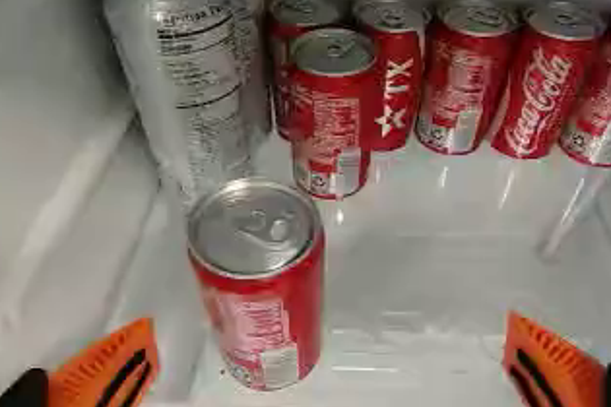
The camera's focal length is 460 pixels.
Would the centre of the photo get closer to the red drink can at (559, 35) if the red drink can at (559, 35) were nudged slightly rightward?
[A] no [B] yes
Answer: A
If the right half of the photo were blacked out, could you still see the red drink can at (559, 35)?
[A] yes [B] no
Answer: B
